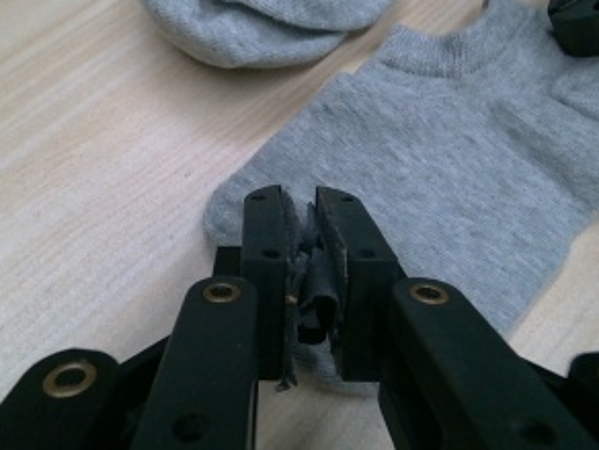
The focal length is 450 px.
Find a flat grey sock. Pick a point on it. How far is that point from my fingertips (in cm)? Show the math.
Where the fingertips would meet: pixel (298, 233), depth ~ 11.4 cm
Flat grey sock: pixel (462, 163), depth ~ 12.7 cm
Forward = object depth - fingertip depth = 12.7 - 11.4 = 1.3 cm
Right of the fingertips ~ 4.8 cm
Down from the fingertips ~ -1.9 cm
Distance = sqrt(forward**2 + right**2 + down**2) = sqrt(1.3**2 + 4.8**2 + (-1.9)**2) = 5.3 cm
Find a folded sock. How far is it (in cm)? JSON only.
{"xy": [267, 5], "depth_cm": 13.9}
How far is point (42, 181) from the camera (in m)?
0.12
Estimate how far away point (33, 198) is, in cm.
12.1
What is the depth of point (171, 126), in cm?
13.4
